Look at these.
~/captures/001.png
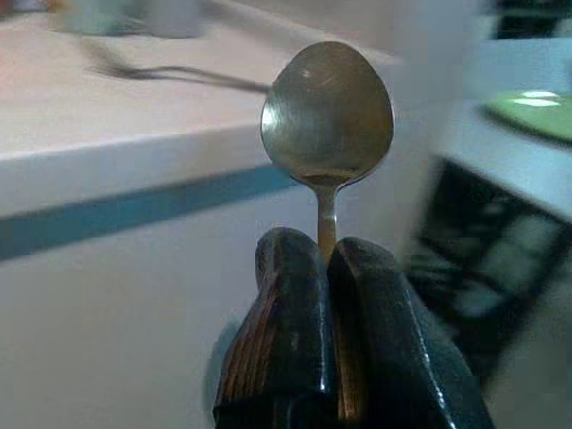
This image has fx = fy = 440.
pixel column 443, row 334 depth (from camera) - 7 centimeters.
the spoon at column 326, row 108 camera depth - 14 centimeters.
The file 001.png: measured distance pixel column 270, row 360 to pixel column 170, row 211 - 25 centimeters.
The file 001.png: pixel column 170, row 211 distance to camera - 30 centimeters.
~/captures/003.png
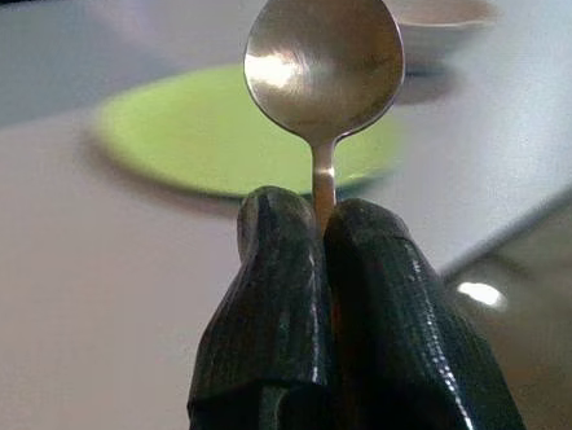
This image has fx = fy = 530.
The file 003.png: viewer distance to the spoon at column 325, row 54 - 13 centimeters.
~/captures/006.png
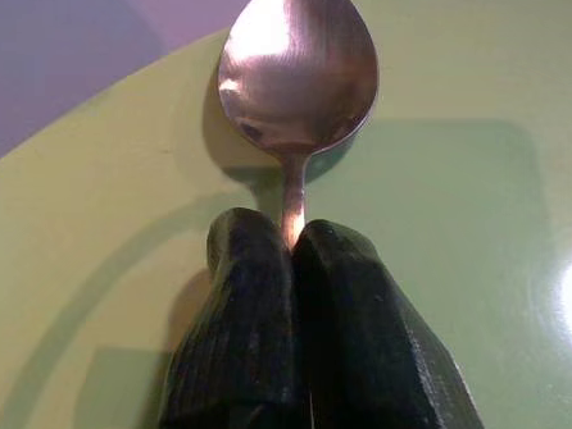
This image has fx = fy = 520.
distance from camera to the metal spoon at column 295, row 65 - 12 centimeters.
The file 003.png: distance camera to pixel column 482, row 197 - 36 centimeters.
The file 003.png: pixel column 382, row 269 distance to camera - 7 centimeters.
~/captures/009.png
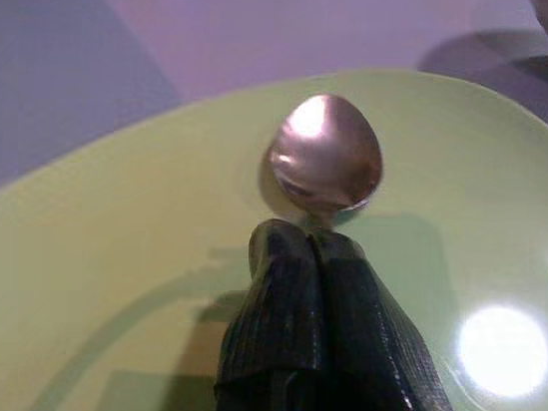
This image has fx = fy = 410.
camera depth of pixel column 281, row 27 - 24 centimeters.
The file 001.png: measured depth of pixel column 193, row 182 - 30 centimeters.
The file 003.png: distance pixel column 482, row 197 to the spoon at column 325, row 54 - 26 centimeters.
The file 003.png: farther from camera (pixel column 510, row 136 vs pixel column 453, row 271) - Pixel column 510, row 136.
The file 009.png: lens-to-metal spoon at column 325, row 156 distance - 13 centimeters.
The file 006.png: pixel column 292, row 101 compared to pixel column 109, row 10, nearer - Pixel column 292, row 101.
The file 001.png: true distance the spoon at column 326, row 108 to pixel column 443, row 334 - 9 centimeters.
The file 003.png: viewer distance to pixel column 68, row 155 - 39 centimeters.
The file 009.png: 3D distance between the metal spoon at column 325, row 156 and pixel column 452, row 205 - 4 centimeters.
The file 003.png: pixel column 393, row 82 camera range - 13 centimeters.
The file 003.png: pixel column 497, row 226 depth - 33 centimeters.
